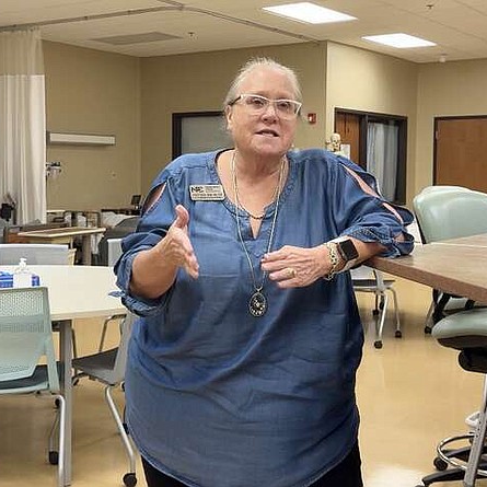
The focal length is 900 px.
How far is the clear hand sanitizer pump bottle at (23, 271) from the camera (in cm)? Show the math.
Edges: (22, 257), (22, 287)
True size: about 14.2 cm
Apparent size = 287 - 257 = 30 px
Depth = focal length * true size / apparent size = 900 * 14.2 / 30 = 426.0 cm
